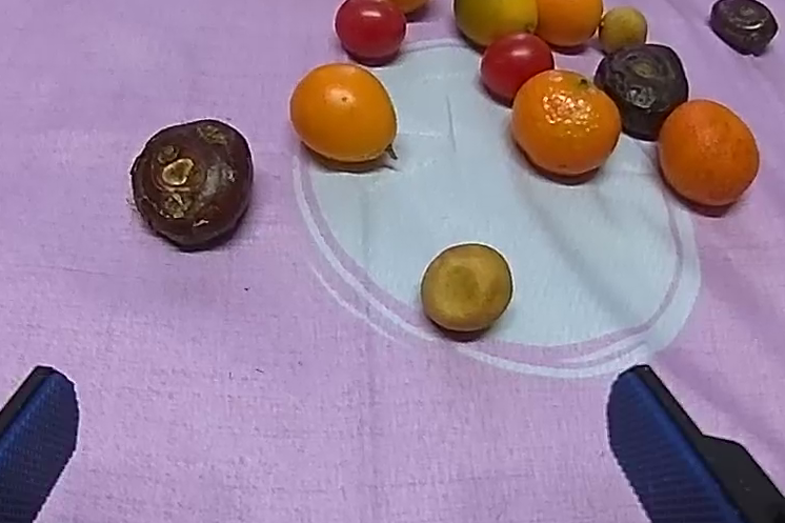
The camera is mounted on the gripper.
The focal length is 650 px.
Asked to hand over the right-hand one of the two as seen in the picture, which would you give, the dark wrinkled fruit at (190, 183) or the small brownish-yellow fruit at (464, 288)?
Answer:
the small brownish-yellow fruit
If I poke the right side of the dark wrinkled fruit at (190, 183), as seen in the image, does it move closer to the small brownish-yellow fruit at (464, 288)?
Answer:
no
